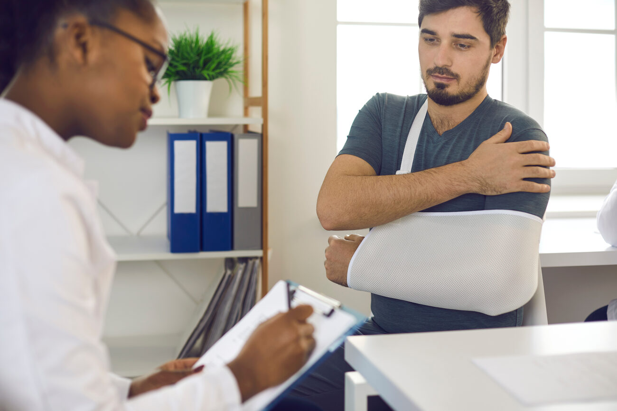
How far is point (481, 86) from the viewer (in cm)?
129

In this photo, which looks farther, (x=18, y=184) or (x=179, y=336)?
(x=179, y=336)

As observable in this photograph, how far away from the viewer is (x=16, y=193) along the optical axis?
0.44 m

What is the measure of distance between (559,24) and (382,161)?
4.17ft

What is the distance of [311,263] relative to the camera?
1940 millimetres

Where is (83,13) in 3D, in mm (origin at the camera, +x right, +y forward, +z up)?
(-227, 520, 194)

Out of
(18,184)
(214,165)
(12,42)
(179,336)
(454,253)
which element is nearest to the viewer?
(18,184)

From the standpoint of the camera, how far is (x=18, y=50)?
528 mm

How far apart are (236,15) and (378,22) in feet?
1.77

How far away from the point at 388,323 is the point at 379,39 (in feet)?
3.90

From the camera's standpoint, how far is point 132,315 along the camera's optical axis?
1869 mm

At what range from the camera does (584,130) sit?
7.13 ft

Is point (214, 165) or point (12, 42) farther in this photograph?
point (214, 165)

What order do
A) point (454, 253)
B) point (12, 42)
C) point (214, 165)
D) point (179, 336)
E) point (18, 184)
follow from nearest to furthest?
point (18, 184), point (12, 42), point (454, 253), point (214, 165), point (179, 336)

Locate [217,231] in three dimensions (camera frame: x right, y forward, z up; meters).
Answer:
(-0.28, 1.58, -0.08)

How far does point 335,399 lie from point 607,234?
93 centimetres

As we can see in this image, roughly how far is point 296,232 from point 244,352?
134cm

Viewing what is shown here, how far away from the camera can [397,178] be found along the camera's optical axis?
1.16 metres

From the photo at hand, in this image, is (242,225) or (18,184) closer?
(18,184)

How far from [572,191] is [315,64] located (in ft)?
4.00

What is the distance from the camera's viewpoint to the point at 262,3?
161 cm

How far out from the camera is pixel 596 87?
2.15m

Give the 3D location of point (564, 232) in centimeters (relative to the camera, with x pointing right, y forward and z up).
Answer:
(86, 172, -9)
